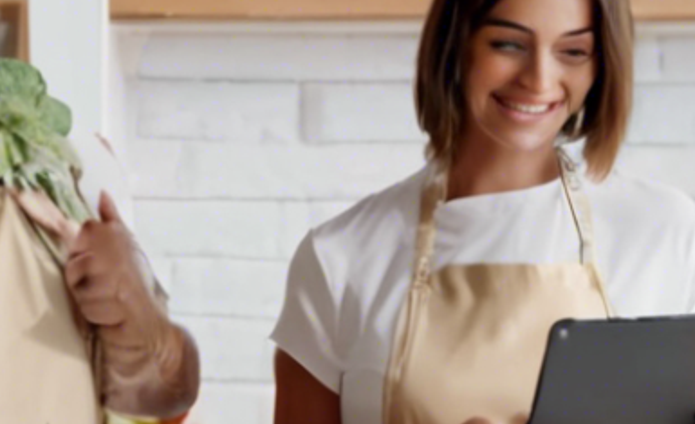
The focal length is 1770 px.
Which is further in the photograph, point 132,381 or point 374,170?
point 374,170

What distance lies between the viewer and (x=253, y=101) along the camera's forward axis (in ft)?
10.1

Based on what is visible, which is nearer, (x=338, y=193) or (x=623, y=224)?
(x=623, y=224)

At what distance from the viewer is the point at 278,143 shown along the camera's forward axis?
308 cm

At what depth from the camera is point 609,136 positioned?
1828 millimetres

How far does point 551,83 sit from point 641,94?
1.39 meters

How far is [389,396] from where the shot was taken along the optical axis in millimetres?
1789

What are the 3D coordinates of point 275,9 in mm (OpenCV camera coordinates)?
(-112, -311, 2742)

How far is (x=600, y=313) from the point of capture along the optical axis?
182cm

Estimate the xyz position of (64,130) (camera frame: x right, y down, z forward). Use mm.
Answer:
(-298, -86, 1852)

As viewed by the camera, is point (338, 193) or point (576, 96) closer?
point (576, 96)

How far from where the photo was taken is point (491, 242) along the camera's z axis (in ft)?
6.10

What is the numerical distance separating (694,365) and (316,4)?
4.05 ft

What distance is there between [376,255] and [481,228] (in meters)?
0.11

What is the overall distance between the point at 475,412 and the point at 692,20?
125 cm

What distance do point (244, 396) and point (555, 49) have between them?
1.46 metres

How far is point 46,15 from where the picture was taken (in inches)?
99.6

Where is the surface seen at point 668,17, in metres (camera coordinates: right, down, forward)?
(0.49, -0.30, 2.82)

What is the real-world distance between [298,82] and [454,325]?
1310mm

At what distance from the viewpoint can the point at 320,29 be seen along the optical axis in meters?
3.03

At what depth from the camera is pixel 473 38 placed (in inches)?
71.0
